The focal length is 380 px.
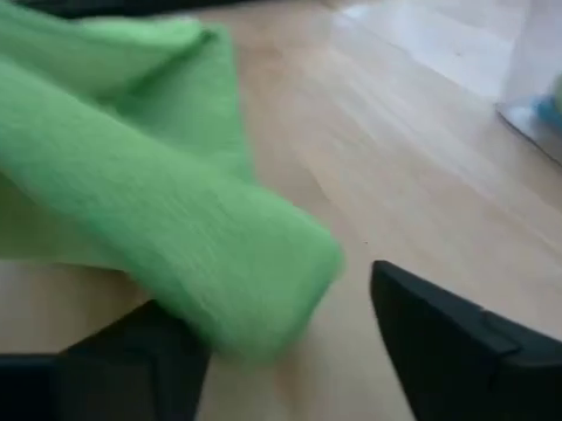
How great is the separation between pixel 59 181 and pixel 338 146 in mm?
171

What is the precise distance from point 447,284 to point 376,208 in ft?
0.157

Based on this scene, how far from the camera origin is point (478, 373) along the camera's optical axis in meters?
0.064

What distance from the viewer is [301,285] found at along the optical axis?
10.6 centimetres

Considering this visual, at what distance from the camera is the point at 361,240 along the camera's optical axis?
0.554 feet

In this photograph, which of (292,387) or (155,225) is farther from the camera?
(292,387)

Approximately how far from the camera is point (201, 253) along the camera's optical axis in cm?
8.4

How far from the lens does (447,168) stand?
0.207 m

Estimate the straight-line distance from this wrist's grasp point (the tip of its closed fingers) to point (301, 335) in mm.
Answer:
36

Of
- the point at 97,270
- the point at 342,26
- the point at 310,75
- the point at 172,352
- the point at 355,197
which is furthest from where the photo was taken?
the point at 342,26

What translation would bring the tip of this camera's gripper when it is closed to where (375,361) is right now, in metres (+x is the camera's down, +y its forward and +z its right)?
(0.032, 0.019, 0.028)

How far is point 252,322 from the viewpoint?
0.291 feet

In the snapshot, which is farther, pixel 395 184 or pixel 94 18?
pixel 94 18

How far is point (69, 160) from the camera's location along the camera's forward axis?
7.4 cm

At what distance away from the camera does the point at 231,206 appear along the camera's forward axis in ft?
0.311

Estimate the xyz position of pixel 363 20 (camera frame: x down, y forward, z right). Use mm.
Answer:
(-193, 390, 83)

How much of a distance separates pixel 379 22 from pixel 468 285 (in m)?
0.318

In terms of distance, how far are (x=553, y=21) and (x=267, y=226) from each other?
0.710 ft

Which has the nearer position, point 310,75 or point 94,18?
point 310,75

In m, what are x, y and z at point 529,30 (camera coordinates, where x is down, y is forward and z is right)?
(-0.104, 0.229, 0.144)

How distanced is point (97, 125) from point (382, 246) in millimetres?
124

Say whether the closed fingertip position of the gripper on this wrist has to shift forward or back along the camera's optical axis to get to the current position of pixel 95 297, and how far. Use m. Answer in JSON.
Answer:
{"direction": "forward", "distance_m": 0.035}

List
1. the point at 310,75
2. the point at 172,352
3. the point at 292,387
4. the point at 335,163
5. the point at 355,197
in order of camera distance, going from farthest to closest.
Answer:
1. the point at 310,75
2. the point at 335,163
3. the point at 355,197
4. the point at 292,387
5. the point at 172,352

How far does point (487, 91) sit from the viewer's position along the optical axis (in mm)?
272

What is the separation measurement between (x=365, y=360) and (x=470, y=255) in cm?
6.8

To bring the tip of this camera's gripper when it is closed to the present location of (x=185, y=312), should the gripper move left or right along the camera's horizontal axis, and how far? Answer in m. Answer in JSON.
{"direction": "left", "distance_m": 0.022}

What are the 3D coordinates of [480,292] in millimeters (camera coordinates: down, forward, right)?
(31, 149, 76)
